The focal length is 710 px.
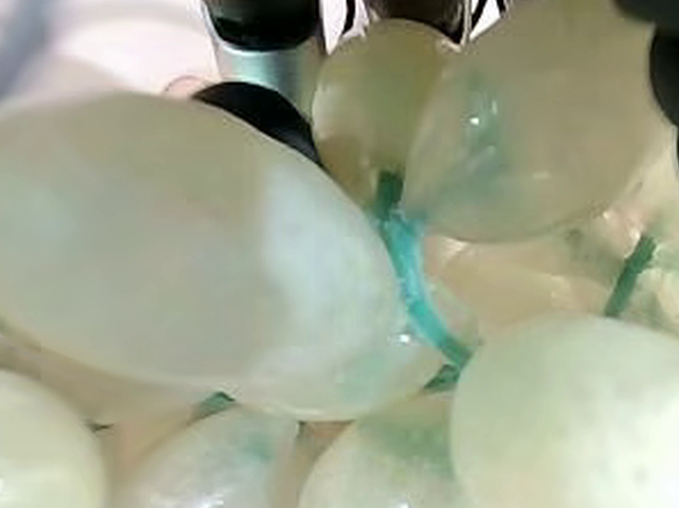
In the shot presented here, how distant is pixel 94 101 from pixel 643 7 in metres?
0.055

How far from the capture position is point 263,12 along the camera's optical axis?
110 millimetres

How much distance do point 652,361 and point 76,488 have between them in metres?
0.068

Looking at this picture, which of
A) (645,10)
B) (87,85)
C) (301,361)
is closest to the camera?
(645,10)

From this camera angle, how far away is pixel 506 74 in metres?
0.090

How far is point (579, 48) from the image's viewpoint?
0.278ft

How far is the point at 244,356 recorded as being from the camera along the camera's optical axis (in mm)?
87

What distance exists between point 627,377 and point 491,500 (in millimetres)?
24

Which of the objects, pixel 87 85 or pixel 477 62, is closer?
pixel 477 62

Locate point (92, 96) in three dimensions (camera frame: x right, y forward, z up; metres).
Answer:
(-0.024, 0.083, 0.015)

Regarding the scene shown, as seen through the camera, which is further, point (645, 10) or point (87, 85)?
point (87, 85)

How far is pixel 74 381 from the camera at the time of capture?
96mm

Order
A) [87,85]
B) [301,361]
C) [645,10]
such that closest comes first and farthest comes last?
[645,10] < [301,361] < [87,85]

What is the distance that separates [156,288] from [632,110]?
0.058m

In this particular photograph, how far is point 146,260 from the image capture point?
0.270 feet

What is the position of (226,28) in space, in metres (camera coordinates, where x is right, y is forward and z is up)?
(-0.015, 0.116, 0.032)

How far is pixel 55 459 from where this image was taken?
0.090 m

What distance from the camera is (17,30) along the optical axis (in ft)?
0.698

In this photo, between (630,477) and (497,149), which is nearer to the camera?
(630,477)

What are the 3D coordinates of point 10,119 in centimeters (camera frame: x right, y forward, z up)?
(-3.2, 8.3, 1.3)

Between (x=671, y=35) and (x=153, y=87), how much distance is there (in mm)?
182

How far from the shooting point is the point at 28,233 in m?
0.082
